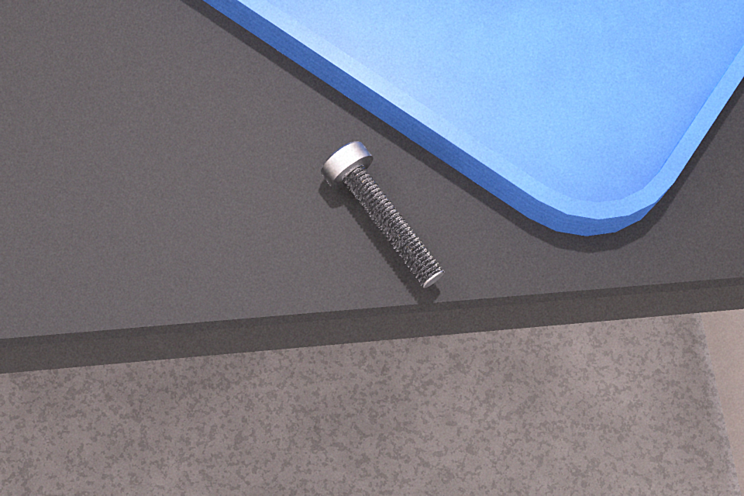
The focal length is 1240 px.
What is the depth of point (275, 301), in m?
0.36
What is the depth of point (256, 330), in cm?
36.1
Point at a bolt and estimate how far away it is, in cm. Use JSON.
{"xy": [379, 208], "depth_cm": 36.1}
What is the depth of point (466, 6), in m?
0.40
